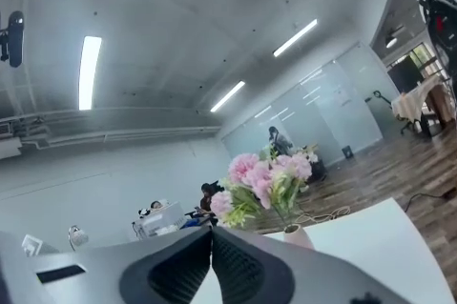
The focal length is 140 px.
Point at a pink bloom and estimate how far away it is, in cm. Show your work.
Pixel: (242, 163)
Edge pixels: (230, 180), (251, 153)
Size in pixels = √((251 - 230)² + (180 - 153)²) = 34 px
Physical size ≈ 5.9 cm
Depth = focal length × physical size / size in pixels = 140 × 5.9 / 34 = 24.3 cm
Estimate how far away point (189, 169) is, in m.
4.179
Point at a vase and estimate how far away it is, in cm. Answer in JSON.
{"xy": [295, 234], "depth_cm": 23.1}
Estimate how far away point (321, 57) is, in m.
2.937
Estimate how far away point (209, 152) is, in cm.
490.2
